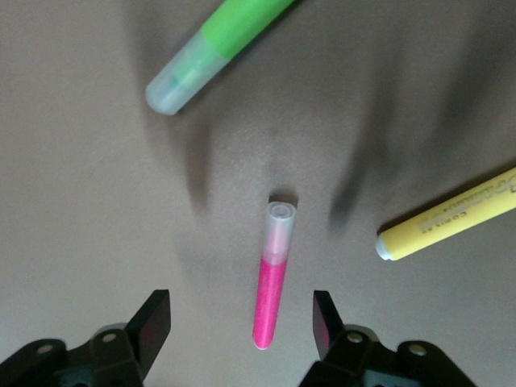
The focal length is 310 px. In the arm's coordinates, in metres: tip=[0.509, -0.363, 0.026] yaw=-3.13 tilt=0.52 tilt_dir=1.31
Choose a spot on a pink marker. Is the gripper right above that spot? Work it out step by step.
Pink marker: pixel (280, 218)
Spot straight below the gripper: (253, 259)
Error right in the picture ≈ 0.018 m
Error up in the picture ≈ 0.045 m
Picture right, in the arm's axes = (cos(yaw), sin(yaw)) = (cos(-3.13), sin(-3.13)) = (-1.000, -0.012)
Picture up, in the arm's axes = (-sin(yaw), cos(yaw)) = (0.012, -1.000)
Move = error right · picture right + error up · picture up = 0.018 · (-1.000, -0.012) + 0.045 · (0.012, -1.000) = (-0.017, -0.045) m
Target = tip + move = (0.509, -0.363) + (-0.017, -0.045) = (0.492, -0.408) m
Length of the move = √((-0.017)² + (-0.045)²) = 0.048 m
Lined up (within 0.02 m)? 0.048 ≥ 0.02, so no
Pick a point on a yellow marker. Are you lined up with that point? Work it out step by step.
Yellow marker: pixel (492, 197)
Spot straight below the gripper: (253, 259)
Error right in the picture ≈ 0.112 m
Error up in the picture ≈ 0.064 m
Picture right, in the arm's axes = (cos(yaw), sin(yaw)) = (cos(-3.13), sin(-3.13)) = (-1.000, -0.012)
Picture up, in the arm's axes = (-sin(yaw), cos(yaw)) = (0.012, -1.000)
Move = error right · picture right + error up · picture up = 0.112 · (-1.000, -0.012) + 0.064 · (0.012, -1.000) = (-0.111, -0.065) m
Target = tip + move = (0.509, -0.363) + (-0.111, -0.065) = (0.398, -0.428) m
Length of the move = √((-0.111)² + (-0.065)²) = 0.129 m
Lined up (within 0.02 m)? 0.129 ≥ 0.02, so no
